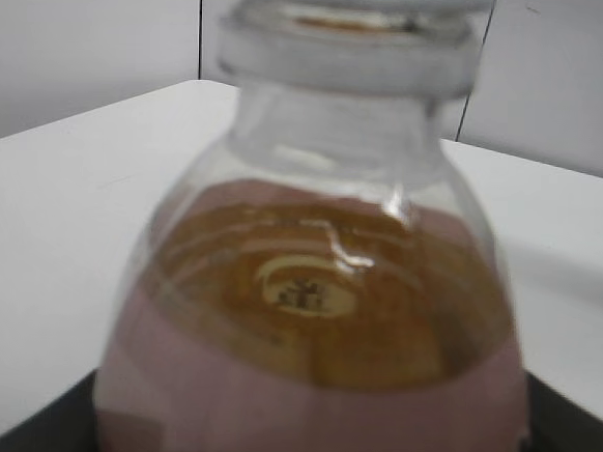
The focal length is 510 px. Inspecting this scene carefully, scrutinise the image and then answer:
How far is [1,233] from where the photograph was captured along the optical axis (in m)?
0.35

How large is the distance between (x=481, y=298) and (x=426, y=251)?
0.187 ft

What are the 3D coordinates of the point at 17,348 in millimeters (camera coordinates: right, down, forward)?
(-148, 64, 269)

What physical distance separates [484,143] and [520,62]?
0.336 feet

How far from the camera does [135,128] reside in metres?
0.55

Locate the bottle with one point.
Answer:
[313,321]

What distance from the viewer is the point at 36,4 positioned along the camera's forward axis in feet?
1.72

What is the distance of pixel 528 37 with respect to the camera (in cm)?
56.6

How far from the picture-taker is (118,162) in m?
0.47

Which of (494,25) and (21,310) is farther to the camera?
(494,25)

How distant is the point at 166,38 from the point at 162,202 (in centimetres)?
36.6

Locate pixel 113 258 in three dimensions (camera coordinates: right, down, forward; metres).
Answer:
(-0.127, 0.022, 0.344)

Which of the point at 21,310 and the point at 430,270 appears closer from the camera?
the point at 21,310

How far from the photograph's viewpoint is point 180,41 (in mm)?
708

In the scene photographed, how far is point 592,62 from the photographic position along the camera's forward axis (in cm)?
55.0

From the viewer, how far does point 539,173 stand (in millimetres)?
564

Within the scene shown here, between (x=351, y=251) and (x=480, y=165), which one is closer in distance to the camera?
(x=351, y=251)

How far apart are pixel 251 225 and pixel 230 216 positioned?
0.02 meters
